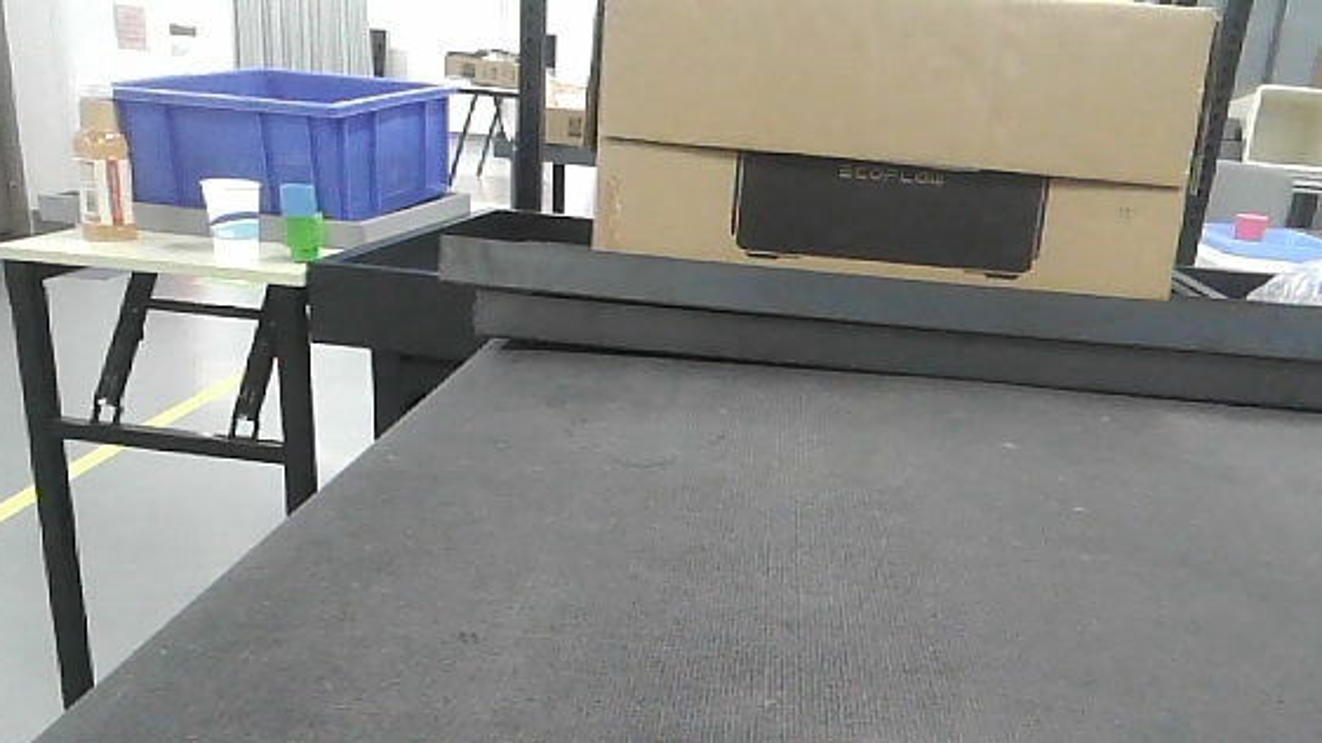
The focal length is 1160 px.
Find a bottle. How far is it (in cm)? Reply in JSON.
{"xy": [104, 151], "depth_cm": 135.3}
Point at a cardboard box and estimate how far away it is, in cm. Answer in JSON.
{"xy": [756, 142], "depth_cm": 90.4}
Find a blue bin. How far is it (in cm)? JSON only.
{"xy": [365, 139], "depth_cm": 150.5}
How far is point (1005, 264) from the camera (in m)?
0.929
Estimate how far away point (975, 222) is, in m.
0.920
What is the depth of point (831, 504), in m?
0.665
